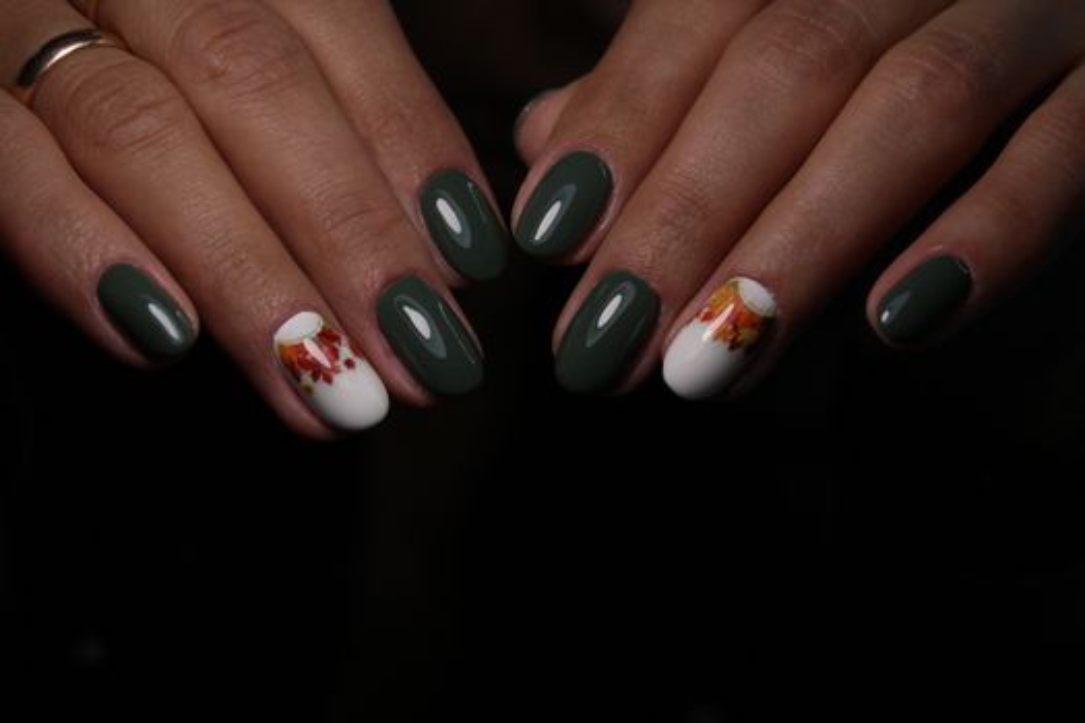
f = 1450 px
- the ring on finger at (x=56, y=56) depth value (metres): 0.24
